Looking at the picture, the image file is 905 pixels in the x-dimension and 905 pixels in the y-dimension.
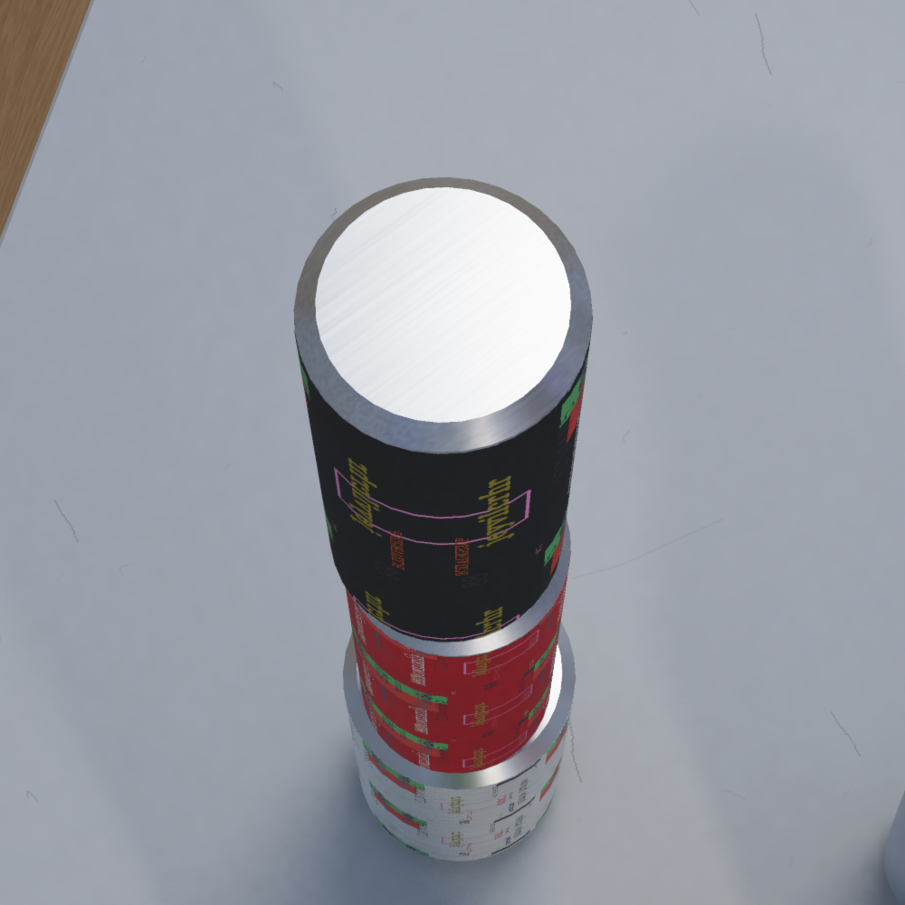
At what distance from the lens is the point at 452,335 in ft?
1.37

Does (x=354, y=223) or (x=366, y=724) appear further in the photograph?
(x=366, y=724)

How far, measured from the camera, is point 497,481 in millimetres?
434

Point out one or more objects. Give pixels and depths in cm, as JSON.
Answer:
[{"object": "can", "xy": [444, 401], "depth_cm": 41.3}]

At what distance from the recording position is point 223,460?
824mm

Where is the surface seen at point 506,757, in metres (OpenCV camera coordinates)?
(0.015, 0.084, 0.656)

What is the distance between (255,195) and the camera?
85.8 cm

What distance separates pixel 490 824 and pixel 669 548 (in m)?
0.14

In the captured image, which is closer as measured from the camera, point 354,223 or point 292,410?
point 354,223

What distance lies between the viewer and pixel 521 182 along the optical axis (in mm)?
859

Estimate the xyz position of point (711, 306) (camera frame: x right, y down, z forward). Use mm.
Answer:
(92, -52, 843)

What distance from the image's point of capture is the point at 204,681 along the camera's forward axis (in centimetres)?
79.7

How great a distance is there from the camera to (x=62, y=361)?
2.744 feet

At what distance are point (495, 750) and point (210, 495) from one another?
0.21 metres

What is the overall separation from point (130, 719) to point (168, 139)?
21.5 cm

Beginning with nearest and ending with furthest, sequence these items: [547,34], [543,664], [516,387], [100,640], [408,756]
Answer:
[516,387] < [543,664] < [408,756] < [100,640] < [547,34]

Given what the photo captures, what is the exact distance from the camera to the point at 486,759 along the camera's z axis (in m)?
0.65

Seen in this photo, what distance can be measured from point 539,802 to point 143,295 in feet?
0.78
